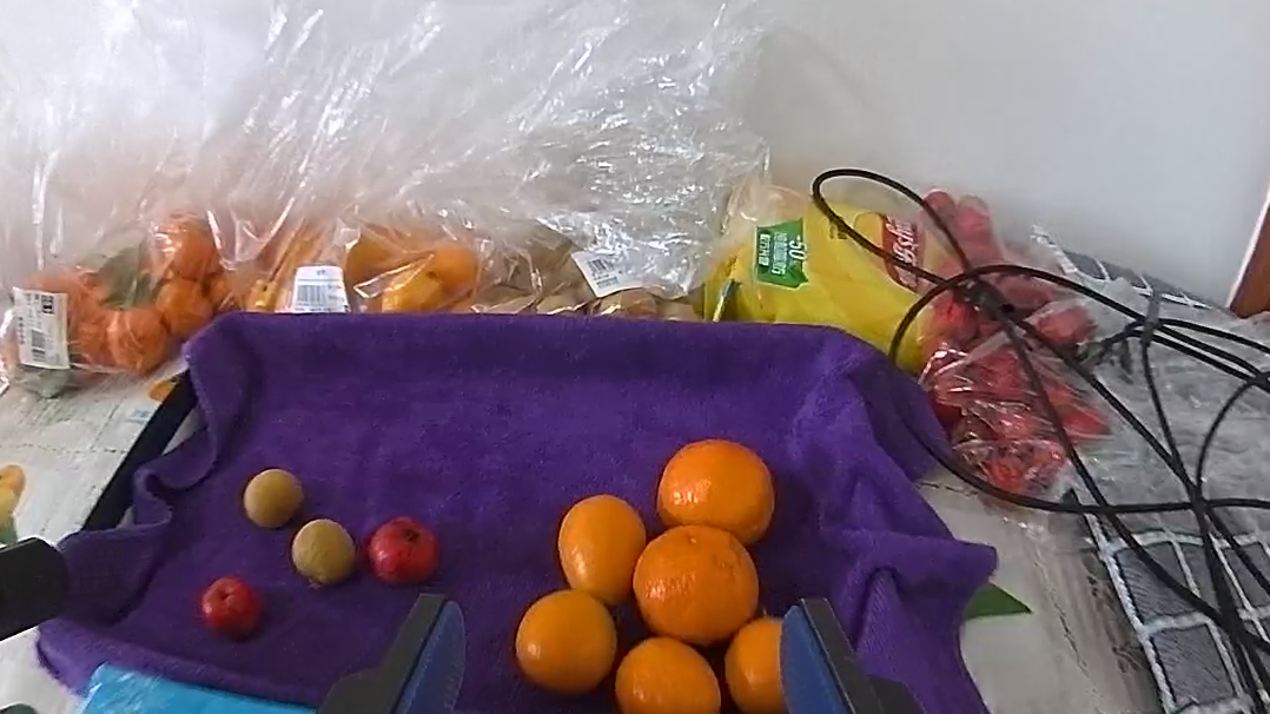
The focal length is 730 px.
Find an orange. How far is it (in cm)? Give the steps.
Pixel: (696, 581)
Edges: (638, 607), (752, 564)
Apparent size = √((752 − 638)² + (607 − 564)²) = 122 px
Physical size ≈ 4.0 cm
Distance from the camera = focal length × physical size ÷ apparent size = 730 × 4.0 ÷ 122 = 23.9 cm
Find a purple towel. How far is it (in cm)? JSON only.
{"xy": [480, 427], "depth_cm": 33.7}
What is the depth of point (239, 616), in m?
0.24
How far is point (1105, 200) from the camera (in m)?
0.40
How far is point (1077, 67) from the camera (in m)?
0.34
